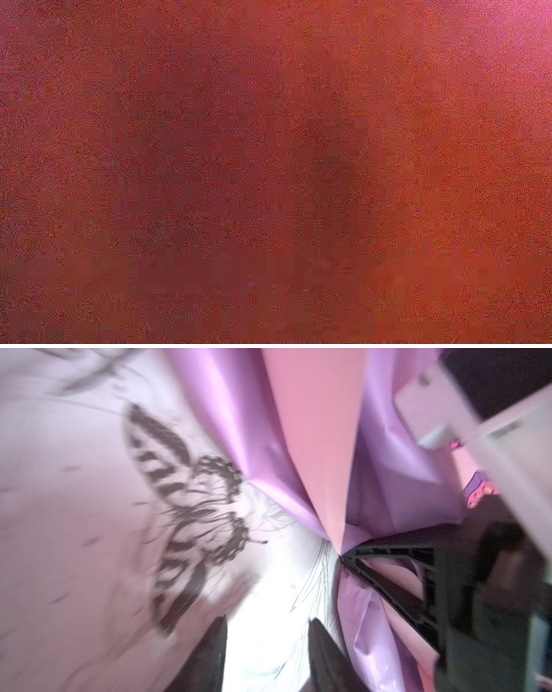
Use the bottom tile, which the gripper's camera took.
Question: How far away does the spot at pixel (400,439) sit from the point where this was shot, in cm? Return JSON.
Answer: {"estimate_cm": 10.0}

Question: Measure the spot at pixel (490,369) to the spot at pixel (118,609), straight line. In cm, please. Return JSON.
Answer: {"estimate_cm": 15.5}

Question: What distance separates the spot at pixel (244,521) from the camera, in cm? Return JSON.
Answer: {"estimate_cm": 11.3}

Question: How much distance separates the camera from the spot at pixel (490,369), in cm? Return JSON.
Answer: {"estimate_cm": 7.2}

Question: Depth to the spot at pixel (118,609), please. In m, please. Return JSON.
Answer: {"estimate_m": 0.075}

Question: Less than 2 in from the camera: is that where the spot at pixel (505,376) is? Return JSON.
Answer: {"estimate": false}

